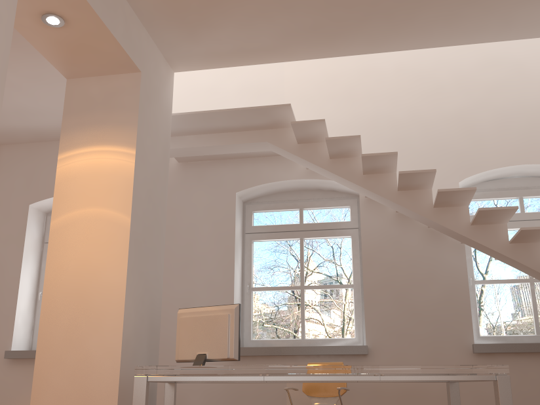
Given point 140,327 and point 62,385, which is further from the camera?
point 140,327

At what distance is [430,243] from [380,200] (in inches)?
30.7

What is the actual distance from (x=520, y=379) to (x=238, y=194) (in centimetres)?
328

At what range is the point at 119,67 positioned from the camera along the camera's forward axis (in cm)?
452

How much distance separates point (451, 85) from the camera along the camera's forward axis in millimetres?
6133

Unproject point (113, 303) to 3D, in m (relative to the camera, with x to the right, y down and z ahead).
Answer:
(-1.09, 0.70, 4.04)

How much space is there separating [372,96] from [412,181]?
1628mm

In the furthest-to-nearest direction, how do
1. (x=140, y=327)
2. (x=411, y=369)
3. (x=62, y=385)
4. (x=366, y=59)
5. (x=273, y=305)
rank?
(x=273, y=305), (x=366, y=59), (x=140, y=327), (x=62, y=385), (x=411, y=369)

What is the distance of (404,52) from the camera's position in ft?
20.8

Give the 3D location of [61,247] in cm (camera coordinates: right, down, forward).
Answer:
(-151, 33, 425)

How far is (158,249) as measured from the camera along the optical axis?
185 inches

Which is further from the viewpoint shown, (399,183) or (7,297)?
(7,297)

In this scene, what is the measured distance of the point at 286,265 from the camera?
803 cm

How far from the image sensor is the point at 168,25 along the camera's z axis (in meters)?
4.68

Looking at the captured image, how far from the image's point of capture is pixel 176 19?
15.1 feet

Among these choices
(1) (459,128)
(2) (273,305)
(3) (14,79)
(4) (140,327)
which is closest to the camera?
(4) (140,327)

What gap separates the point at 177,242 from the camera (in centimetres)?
616

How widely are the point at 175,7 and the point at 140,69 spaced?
1.78ft

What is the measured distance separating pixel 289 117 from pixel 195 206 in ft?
5.09

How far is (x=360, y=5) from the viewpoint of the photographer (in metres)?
4.42

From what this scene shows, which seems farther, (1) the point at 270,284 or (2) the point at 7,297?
(1) the point at 270,284

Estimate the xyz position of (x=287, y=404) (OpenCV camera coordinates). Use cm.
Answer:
(16, 191, 546)

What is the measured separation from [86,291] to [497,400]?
2.79 metres
